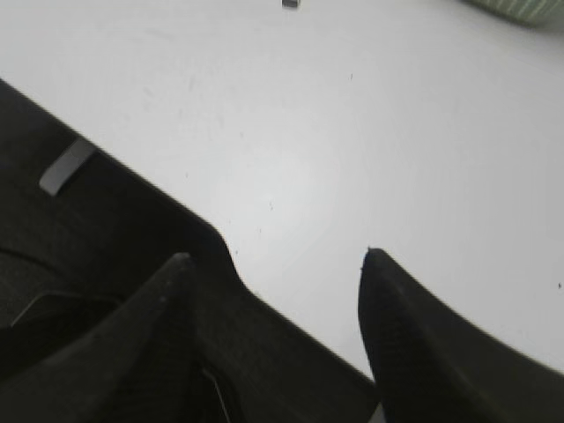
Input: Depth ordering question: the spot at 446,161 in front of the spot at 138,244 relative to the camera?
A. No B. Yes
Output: B
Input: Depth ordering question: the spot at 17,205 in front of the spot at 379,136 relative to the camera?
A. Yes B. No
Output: B
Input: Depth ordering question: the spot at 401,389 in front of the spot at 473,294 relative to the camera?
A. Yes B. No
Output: A
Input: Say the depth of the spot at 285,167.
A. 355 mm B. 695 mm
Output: A
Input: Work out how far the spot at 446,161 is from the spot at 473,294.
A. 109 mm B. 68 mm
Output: A
